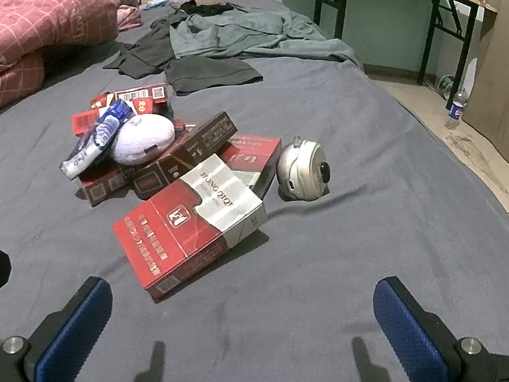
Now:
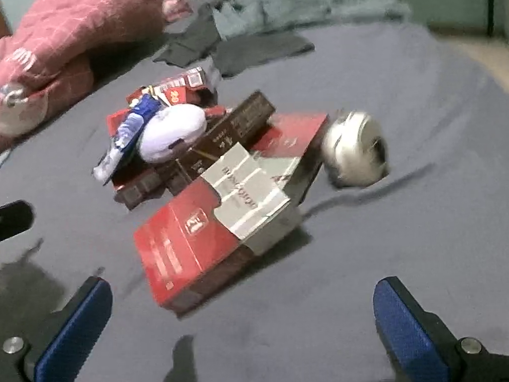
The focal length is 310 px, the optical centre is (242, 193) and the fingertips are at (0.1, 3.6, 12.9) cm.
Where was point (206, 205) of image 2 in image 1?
[187, 202]
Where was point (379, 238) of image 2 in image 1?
[325, 241]
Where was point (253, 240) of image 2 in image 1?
[230, 234]
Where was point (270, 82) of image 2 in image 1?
[222, 104]
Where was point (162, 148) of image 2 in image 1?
[137, 151]
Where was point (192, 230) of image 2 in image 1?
[175, 223]
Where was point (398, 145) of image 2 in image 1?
[338, 169]
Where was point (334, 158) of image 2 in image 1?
[289, 175]
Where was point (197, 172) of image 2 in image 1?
[173, 176]
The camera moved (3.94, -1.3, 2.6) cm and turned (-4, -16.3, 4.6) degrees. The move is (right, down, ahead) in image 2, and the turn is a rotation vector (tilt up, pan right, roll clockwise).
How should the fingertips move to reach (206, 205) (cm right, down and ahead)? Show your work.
Same point in image 1: (187, 202)
Lens distortion: small
Without the rotation = (187, 202) rotated by (4, 16.3, -4.6) degrees = (276, 181)
Disparity in x = 276 - 206 = 70 px
Pixels from centre = 276 - 242 = 34 px
Depth = (focal length * move right - pixels from centre * move ahead) / disparity = (310 * 3.94 - 34 * 2.6) / 70 = (1221.4 - 88.4) / 70 = 1133 / 70 = 16.2 cm
Right of the camera = (x - centre x) * depth / focal length = (206 - 242) * 16.2 / 310 = -1.9 cm
Down from the camera = (y - centre y) * depth / focal length = (205 - 193) * 16.2 / 310 = 0.6 cm
Offset = (right, down, depth) - fingertips = (-1.9, 0.6, 16.2) - (0.1, 3.6, 12.9) = (-2.0, -3.0, 3.3) cm
Between the fingers? no
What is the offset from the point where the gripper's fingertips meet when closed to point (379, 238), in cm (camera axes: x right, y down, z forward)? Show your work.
Same point in image 1: (325, 241)
Lens distortion: too large to triangulate
Depth by eye ≈ 15.8 cm
Right of the camera ≈ 7.5 cm
Down from the camera ≈ 2.5 cm
Offset = (right, down, depth) - fingertips = (7.5, 2.5, 15.8) - (0.1, 3.6, 12.9) = (7.4, -1.1, 2.9) cm
Between the fingers? no
